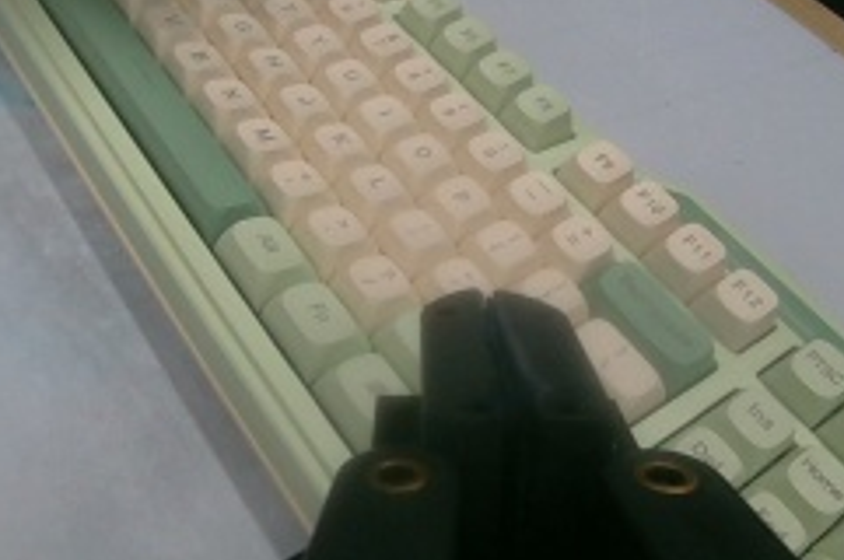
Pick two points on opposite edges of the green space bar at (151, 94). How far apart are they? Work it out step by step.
Actual span ≈ 1.7 cm
Opposite edges: (119, 117), (170, 81)
Span in pixels = √((170 - 119)² + (117 - 81)²) = 62 px
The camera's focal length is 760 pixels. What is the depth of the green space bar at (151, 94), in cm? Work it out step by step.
Distance from the camera = focal length · actual span / span in pixels = 760 · 1.7 / 62 = 20.8 cm
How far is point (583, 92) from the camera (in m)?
0.320
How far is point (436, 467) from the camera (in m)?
0.075
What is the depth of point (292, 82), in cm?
22.7
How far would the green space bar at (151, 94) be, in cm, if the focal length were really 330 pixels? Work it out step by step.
Distance from the camera = focal length · actual span / span in pixels = 330 · 1.7 / 62 = 9.0 cm
